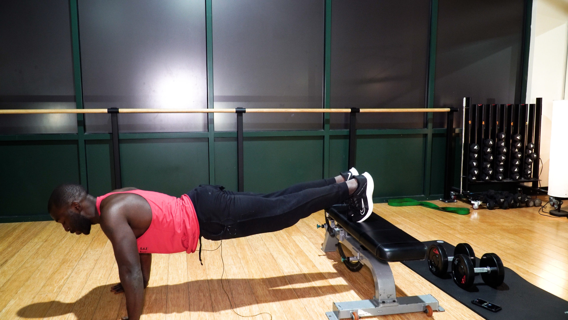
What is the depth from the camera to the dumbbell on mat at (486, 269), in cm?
208.4
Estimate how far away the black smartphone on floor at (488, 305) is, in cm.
191.3
